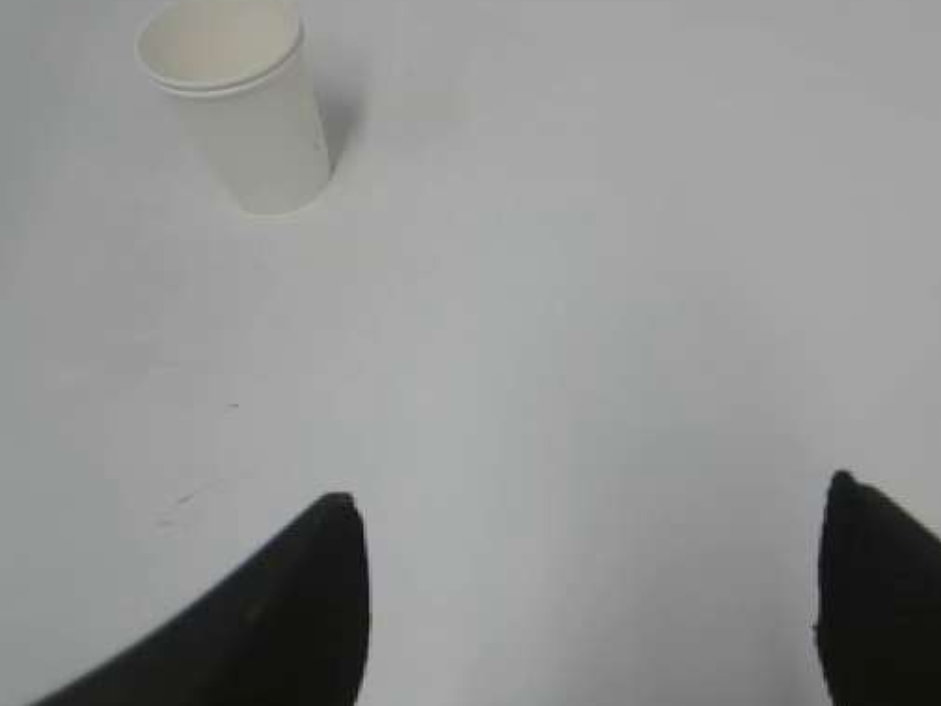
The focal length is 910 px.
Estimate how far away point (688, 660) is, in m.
0.331
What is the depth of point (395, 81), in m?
0.523
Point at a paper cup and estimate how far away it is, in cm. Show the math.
Position in the image: (237, 99)
Edges: (194, 133), (303, 58)
Apparent size = sqrt((303 - 194)**2 + (133 - 58)**2) = 132 px
Physical size ~ 5.9 cm
Depth = focal length * physical size / apparent size = 910 * 5.9 / 132 = 40.7 cm
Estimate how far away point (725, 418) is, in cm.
38.9
